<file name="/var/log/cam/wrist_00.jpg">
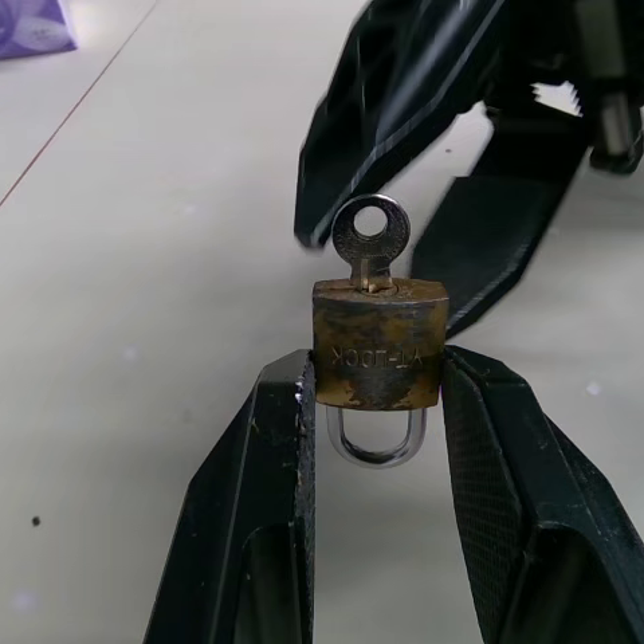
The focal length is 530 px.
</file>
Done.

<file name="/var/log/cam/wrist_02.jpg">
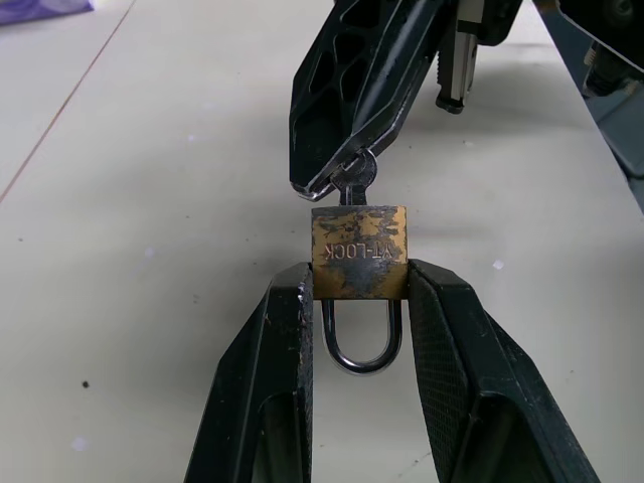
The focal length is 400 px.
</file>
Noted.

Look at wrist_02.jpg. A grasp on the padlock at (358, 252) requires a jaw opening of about 0.023 m.
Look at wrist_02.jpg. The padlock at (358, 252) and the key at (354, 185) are 0.021 m apart.
